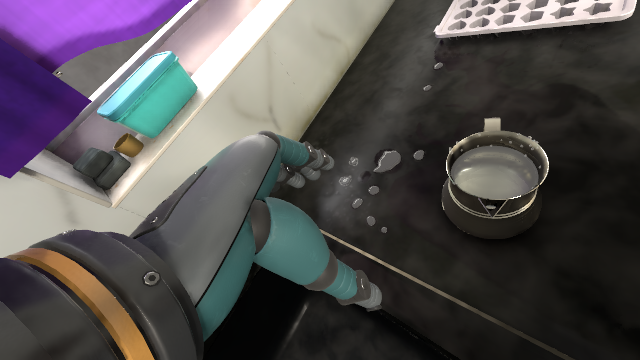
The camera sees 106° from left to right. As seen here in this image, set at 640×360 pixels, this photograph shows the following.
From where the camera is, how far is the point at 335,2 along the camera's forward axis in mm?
490

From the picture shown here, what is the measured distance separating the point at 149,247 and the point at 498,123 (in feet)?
0.988

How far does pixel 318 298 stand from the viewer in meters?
0.525

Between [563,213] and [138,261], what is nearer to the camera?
[138,261]

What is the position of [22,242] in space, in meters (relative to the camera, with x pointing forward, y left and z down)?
(0.254, 0.310, 0.065)

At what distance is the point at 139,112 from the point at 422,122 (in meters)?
0.412

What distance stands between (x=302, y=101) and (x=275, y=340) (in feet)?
1.603

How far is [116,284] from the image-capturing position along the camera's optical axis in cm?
5.4

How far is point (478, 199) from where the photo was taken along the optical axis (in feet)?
0.730

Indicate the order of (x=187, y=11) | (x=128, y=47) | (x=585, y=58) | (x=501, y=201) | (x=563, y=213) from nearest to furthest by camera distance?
(x=501, y=201), (x=563, y=213), (x=585, y=58), (x=187, y=11), (x=128, y=47)

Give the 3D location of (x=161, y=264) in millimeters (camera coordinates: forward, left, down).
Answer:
(65, 42, 22)

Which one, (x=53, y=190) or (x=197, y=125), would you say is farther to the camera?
(x=197, y=125)

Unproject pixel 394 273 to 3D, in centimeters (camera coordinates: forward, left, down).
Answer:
(29.5, -9.0, 11.3)

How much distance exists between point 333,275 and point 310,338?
46.3 centimetres

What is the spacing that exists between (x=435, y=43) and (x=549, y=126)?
0.900ft

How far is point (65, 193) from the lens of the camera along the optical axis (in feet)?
0.881

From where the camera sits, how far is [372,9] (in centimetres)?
58.4

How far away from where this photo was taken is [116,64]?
2.332 meters

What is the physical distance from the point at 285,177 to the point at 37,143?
0.234 metres

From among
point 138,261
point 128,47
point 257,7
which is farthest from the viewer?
point 128,47

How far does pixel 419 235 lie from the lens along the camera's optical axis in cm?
30.5

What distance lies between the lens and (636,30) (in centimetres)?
32.0

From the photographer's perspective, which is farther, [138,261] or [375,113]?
[375,113]
